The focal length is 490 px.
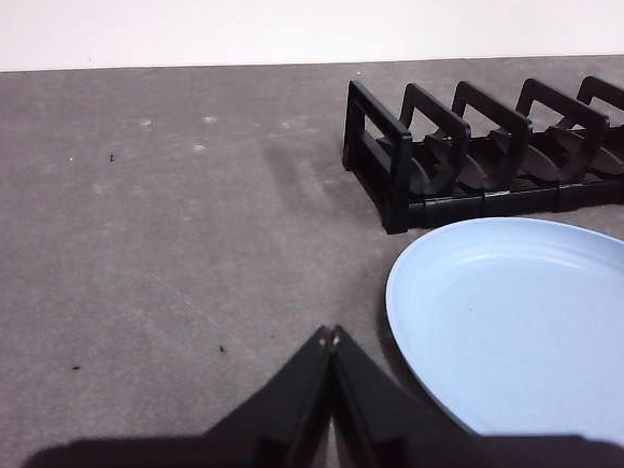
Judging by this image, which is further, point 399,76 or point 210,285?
point 399,76

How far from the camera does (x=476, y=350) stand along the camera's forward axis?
26.6cm

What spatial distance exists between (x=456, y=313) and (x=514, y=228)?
0.086 metres

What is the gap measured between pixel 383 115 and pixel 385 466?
1.021 feet

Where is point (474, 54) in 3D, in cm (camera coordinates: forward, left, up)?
(78.7, -26.3, 29.0)

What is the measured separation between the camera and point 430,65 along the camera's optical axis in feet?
2.396

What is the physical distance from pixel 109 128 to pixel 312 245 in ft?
0.898

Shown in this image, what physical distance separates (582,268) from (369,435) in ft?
0.972

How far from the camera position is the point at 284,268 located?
1.059 ft

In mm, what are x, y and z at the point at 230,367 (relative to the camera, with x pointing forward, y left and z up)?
(253, 42, -69)

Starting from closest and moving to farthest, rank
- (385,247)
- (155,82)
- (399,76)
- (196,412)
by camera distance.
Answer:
1. (196,412)
2. (385,247)
3. (155,82)
4. (399,76)

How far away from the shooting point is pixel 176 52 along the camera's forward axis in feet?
2.203

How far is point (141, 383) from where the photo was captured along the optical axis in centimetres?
24.3

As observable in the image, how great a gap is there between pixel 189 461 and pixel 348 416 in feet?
0.147

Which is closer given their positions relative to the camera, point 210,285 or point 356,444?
point 356,444

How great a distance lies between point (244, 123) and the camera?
20.64 inches

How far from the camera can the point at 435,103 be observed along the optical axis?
37.9 cm

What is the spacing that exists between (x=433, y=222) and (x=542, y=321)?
0.375 feet

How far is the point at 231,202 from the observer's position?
0.388 m

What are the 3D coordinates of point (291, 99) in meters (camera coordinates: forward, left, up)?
(0.590, 0.025, 0.161)

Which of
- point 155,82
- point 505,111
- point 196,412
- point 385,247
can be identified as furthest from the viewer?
point 155,82

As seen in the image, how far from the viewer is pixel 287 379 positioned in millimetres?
98

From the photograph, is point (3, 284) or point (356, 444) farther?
point (3, 284)
